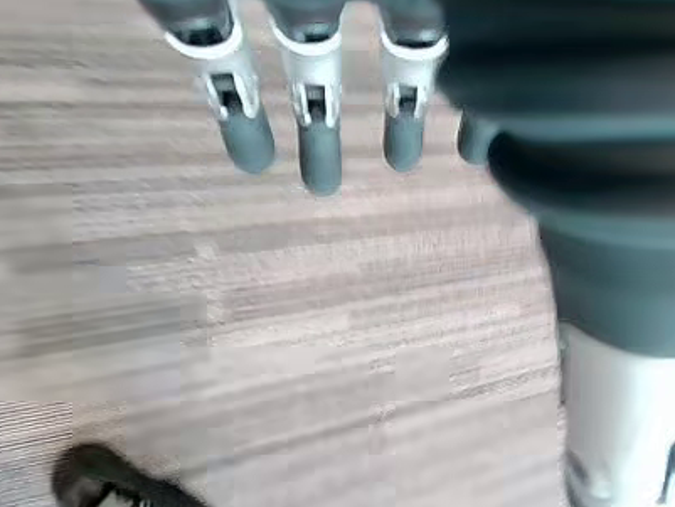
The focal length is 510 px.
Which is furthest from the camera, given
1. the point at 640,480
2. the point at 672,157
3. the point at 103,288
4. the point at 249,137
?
the point at 103,288

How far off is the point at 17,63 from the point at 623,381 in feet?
1.948

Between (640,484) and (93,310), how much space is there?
0.528m

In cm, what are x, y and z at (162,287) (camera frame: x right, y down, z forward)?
(-17.8, 3.5, 56.0)

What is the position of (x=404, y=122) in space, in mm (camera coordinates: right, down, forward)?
(18, -34, 134)

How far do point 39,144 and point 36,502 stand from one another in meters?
0.342

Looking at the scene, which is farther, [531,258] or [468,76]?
[531,258]

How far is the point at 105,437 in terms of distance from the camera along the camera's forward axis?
546mm

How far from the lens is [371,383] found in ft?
2.065

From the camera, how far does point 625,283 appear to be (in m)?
0.064

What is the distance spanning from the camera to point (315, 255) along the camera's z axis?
1.992 feet

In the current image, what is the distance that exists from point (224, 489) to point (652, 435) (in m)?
0.580

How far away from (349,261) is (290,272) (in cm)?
7.2

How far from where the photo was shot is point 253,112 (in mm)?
169

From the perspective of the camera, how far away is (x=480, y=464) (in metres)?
0.675

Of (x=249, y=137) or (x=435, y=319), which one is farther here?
(x=435, y=319)

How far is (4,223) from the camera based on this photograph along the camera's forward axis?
0.525 metres

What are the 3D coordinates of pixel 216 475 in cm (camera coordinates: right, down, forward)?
(-13.1, 24.5, 57.8)

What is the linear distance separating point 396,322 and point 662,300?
1.910 ft

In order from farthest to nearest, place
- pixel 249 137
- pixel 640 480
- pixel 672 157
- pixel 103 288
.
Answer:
pixel 103 288 > pixel 249 137 > pixel 640 480 > pixel 672 157

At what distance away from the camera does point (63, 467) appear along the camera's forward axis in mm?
536

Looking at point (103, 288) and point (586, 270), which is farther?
point (103, 288)

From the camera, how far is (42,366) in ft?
1.745
